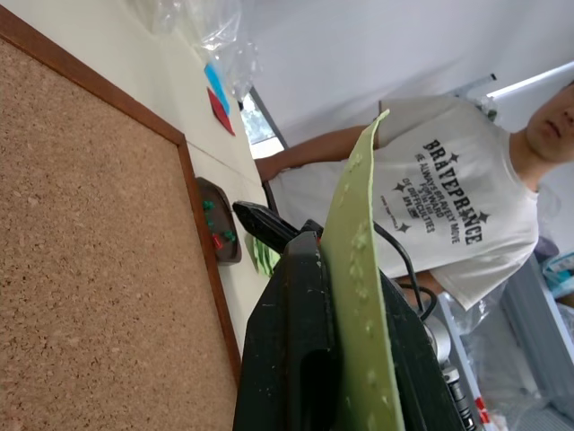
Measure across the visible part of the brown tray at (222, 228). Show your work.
True size: about 9.1 cm
Endpoints: (211, 182), (231, 264)
Size in the image = sqrt((231 - 211)^2 + (264 - 182)^2) = 84 px
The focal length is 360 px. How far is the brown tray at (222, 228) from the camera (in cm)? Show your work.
Depth = focal length * true size / size in the image = 360 * 9.1 / 84 = 39.0 cm
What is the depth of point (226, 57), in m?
0.528
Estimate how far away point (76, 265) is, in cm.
16.7
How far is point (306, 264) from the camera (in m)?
0.075
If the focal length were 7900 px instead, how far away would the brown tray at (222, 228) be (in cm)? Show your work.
Depth = focal length * true size / size in the image = 7900 * 9.1 / 84 = 855.8 cm
